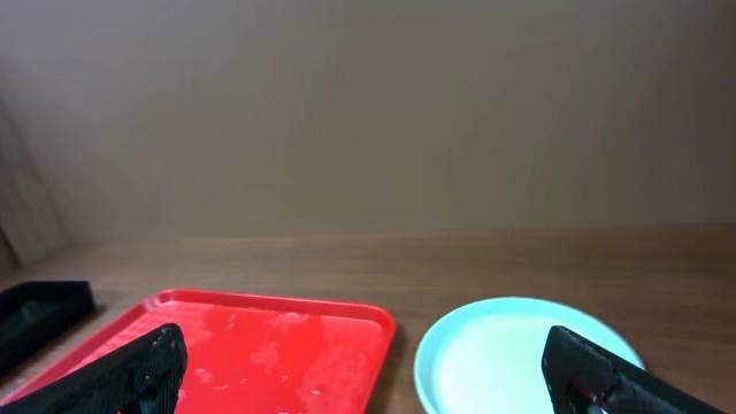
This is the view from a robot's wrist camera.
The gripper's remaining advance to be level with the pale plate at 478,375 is 17.6 cm.
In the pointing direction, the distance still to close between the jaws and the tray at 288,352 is 24.4 cm.
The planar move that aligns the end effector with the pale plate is 10.4 cm to the right and 21.4 cm down.
